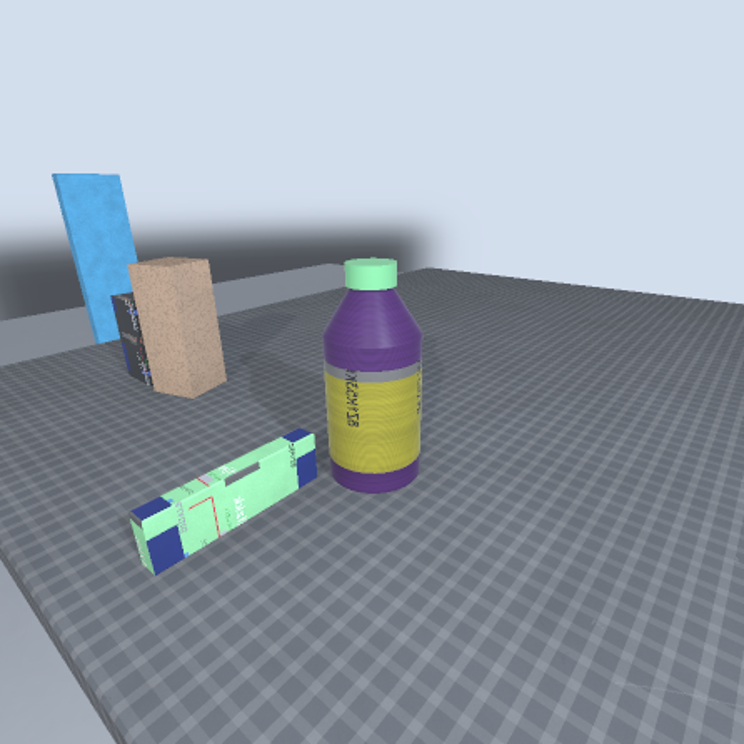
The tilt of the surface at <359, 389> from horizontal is 90 deg.
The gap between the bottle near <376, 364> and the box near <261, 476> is 10 millimetres.
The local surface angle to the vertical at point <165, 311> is 0 deg.
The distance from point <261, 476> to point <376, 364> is 92 millimetres.
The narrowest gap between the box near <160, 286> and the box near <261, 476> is 166 millimetres.
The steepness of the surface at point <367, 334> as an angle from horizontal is 57 deg.
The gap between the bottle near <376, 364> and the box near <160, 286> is 170 millimetres.
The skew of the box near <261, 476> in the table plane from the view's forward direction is 41 deg.
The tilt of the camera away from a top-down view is 68 deg.
